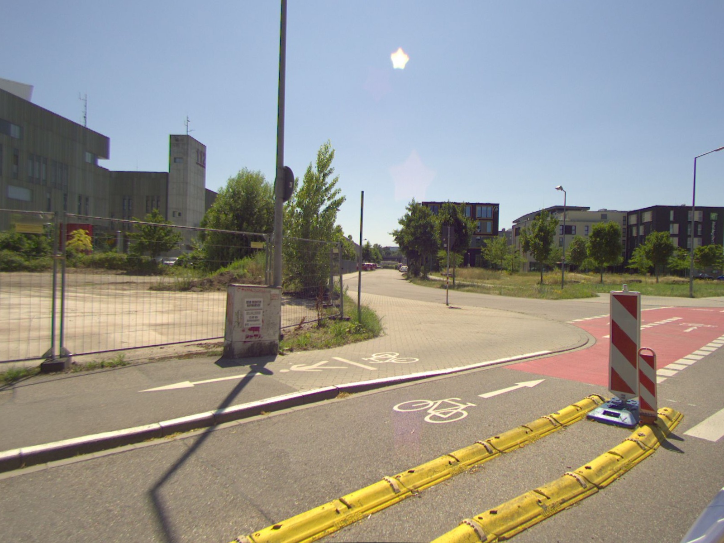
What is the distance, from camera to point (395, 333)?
33.3 ft

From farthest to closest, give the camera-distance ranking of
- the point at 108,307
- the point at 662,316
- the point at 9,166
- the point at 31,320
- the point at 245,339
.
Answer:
the point at 9,166 > the point at 662,316 > the point at 108,307 > the point at 31,320 > the point at 245,339

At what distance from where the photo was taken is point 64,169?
76.3 metres

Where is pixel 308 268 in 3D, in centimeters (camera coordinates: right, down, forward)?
(-242, -13, 2055)

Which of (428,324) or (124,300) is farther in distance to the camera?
(124,300)

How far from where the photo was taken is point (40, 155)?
70.9 metres

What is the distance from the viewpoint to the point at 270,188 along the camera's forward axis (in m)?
39.1

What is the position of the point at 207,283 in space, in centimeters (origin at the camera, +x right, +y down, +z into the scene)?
(-728, 53, 2149)

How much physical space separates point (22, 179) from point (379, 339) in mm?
78579

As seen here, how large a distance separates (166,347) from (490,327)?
25.4 ft

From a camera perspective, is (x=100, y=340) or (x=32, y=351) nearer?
(x=32, y=351)

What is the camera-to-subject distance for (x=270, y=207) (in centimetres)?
3834

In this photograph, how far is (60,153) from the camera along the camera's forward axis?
75096 mm

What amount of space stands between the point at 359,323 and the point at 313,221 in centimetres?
1234

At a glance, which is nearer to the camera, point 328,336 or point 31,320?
point 328,336

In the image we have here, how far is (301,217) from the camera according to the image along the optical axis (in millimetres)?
17841

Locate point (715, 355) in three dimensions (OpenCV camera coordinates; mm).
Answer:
(6496, 1487, 8079)

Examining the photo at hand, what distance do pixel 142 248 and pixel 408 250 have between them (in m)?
28.3

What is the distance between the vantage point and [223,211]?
37128 mm

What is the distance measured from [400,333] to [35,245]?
162 feet

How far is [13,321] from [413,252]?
45703 millimetres

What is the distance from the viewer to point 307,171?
63.3ft

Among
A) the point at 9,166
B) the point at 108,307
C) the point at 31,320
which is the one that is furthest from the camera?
the point at 9,166
